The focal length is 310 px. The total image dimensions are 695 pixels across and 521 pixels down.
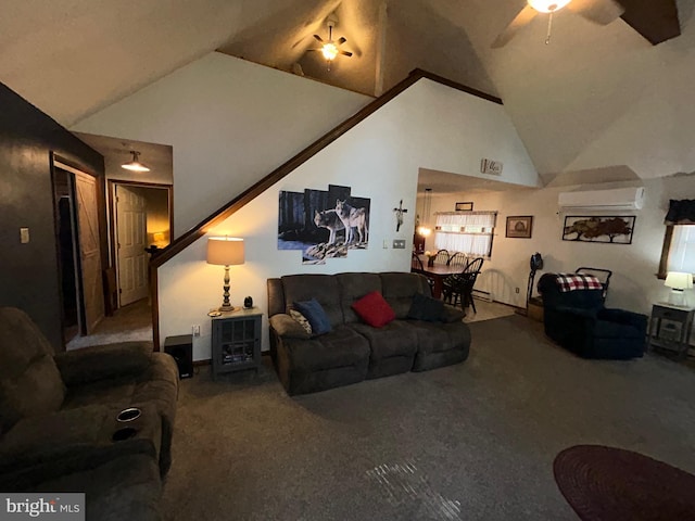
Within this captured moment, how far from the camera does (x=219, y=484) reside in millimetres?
1733

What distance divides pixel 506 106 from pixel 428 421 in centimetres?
459

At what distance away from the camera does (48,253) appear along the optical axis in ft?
8.79

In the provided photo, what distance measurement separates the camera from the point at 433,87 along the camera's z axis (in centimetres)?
407

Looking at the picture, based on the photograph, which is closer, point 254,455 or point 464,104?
point 254,455

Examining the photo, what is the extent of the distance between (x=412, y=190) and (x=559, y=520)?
133 inches

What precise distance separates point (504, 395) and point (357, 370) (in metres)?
1.38

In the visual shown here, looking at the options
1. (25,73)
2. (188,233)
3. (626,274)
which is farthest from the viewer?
(626,274)

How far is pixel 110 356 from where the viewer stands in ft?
6.52

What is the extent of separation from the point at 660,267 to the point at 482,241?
9.36 ft

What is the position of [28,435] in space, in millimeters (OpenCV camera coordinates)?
(-1264, 696, 1220)

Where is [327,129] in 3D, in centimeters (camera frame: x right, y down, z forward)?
(-28, -185, 436)

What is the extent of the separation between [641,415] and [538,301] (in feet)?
9.39

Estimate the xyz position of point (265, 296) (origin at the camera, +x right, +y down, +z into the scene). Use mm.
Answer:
(-901, 400, 3377)

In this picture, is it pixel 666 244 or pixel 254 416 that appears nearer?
pixel 254 416

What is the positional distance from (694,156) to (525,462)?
4.35 metres

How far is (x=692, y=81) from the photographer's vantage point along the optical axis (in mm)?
3156

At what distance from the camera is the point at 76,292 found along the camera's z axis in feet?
12.0

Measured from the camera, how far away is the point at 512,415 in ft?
8.38

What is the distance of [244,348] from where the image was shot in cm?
305

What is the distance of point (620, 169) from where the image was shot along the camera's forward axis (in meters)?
4.43

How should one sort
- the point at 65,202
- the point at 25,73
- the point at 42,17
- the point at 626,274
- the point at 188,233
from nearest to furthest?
the point at 42,17 < the point at 25,73 < the point at 188,233 < the point at 65,202 < the point at 626,274

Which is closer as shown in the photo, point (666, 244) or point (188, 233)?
point (188, 233)
